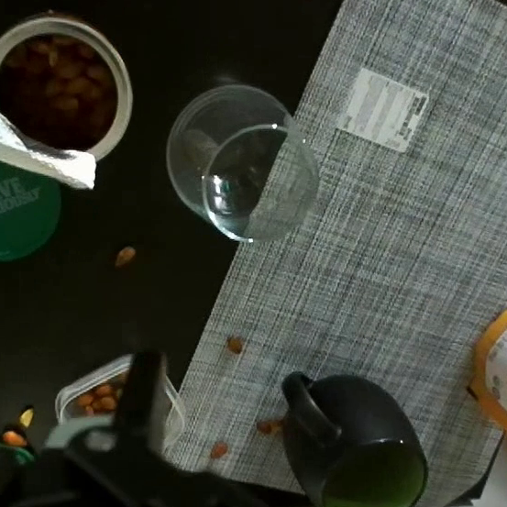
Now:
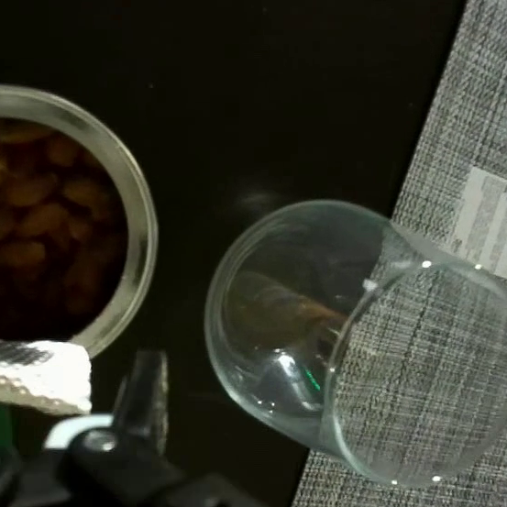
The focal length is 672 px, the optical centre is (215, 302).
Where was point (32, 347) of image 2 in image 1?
[67, 152]
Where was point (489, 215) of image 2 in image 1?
[373, 102]
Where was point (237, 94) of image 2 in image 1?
[201, 14]
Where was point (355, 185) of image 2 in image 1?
[277, 75]
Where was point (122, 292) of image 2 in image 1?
[113, 130]
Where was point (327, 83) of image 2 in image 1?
[261, 8]
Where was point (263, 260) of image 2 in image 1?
[197, 118]
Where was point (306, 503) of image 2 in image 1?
[235, 274]
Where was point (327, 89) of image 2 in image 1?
[261, 12]
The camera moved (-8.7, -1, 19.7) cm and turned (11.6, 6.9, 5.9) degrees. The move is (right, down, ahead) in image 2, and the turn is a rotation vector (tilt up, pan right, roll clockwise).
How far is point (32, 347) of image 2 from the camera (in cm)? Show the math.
Match in image 1: (67, 152)
Lens distortion: small
Without the rotation = (67, 152) rotated by (-11.6, -6.9, -5.9) degrees = (-24, 308)
Shift in x = -24 - 32 = -56 px
Pixels from centre = -24 - 215 = -239 px
Depth = (focal length * move right - pixels from centre * move ahead) / shift = (672 * (-8.7) - (-239) * 19.7) / (-56) = (-5846.4 - (-4708.3)) / (-56) = -1138.1 / (-56) = 20.3 cm
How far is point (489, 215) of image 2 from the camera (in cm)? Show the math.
Match in image 1: (373, 102)
Lens distortion: small
Without the rotation = (373, 102) rotated by (-11.6, -6.9, -5.9) degrees = (272, 236)
Shift in x = 272 - 489 = -217 px
Pixels from centre = 272 - 215 = 57 px
Depth = (focal length * move right - pixels from centre * move ahead) / shift = (672 * (-8.7) - 57 * 19.7) / (-217) = (-5846.4 - 1122.9) / (-217) = -6969.3 / (-217) = 32.1 cm
